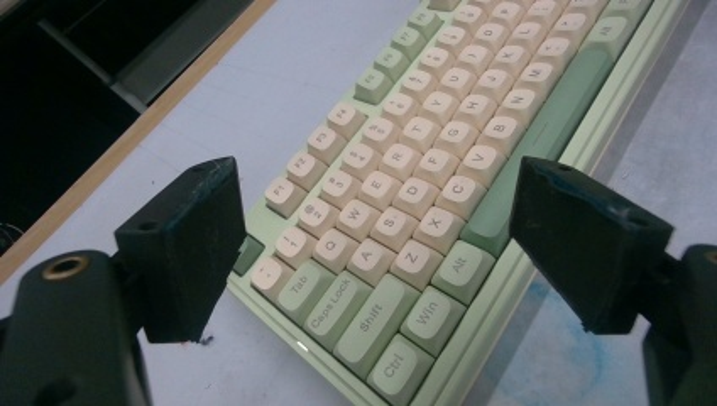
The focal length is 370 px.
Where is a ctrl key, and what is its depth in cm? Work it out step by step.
Location: (405, 362)
Edge pixels: (380, 358), (419, 384)
Size in the image = √((419 − 380)² + (384 − 358)²) = 47 px
True size ≈ 1.7 cm
Depth = focal length × true size ÷ size in the image = 370 × 1.7 ÷ 47 = 13.4 cm
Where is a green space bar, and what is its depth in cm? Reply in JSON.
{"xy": [484, 232], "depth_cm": 15.0}
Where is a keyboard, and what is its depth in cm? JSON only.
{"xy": [381, 274], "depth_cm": 16.2}
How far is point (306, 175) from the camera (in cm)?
19.9
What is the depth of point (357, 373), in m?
0.144
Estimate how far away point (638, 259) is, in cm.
6.9
